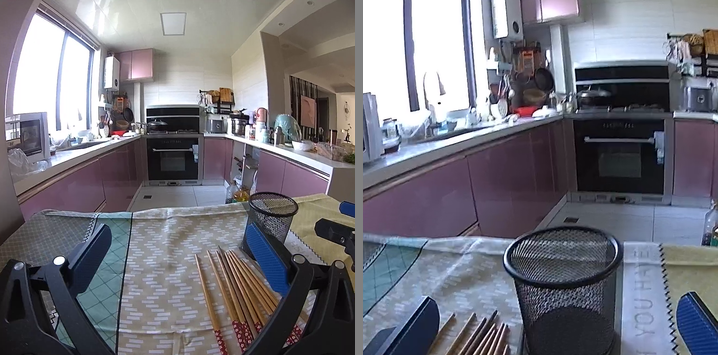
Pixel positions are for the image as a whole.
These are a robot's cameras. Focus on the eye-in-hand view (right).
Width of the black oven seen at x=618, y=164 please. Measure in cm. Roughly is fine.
The black oven seen at x=618, y=164 measures 74 centimetres across.
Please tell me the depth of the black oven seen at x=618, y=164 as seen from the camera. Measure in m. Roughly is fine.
The black oven seen at x=618, y=164 has a depth from the camera of 2.37 metres.
